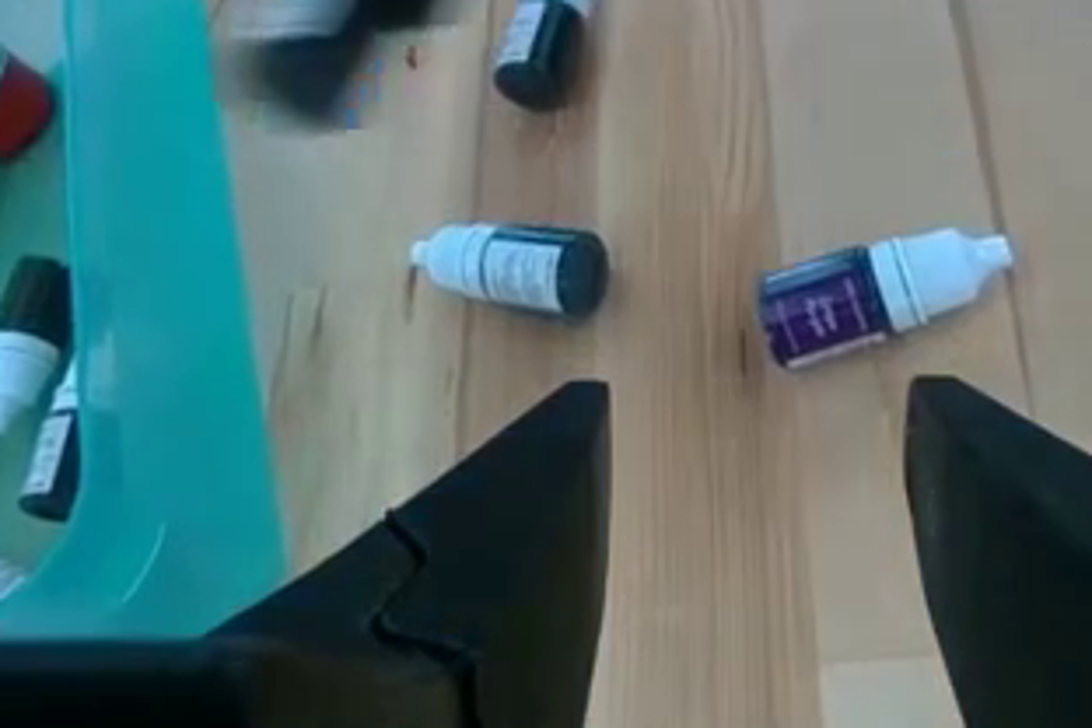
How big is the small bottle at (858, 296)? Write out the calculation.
Real size ≈ 4.9 cm
Edge pixels: (763, 328), (1009, 246)
Apparent size = sqrt((1009 - 763)^2 + (328 - 246)^2) = 259 px
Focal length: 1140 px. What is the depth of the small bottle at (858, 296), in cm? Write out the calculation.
Distance = focal length * real size / apparent size = 1140 * 4.9 / 259 = 21.6 cm
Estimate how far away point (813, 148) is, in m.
0.255
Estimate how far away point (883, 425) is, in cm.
21.7
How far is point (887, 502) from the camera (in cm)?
20.9
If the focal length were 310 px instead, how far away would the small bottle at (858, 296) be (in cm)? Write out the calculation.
Distance = focal length * real size / apparent size = 310 * 4.9 / 259 = 5.9 cm
